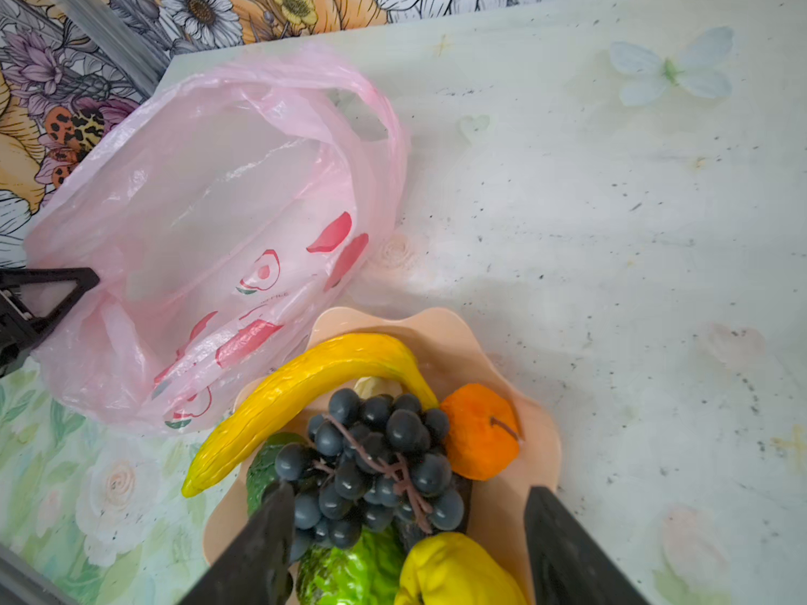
**Question:** Is the curved yellow toy banana near column 350, row 356 on the gripper's right or left side?
**Answer:** left

**Question:** how far is the curved yellow toy banana near column 350, row 356 in front of gripper along the direction its pointing
Use cm.
**Answer:** approx. 15.8 cm

